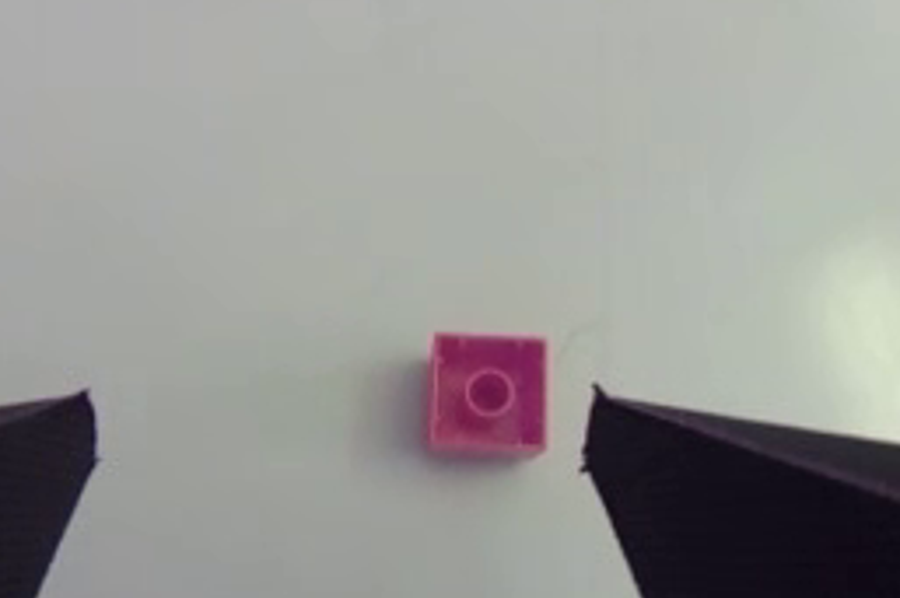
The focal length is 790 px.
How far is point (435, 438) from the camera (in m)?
0.20
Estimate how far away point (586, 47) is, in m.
0.28
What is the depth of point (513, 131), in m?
0.27
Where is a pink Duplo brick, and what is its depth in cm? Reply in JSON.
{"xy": [485, 375], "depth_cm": 21.2}
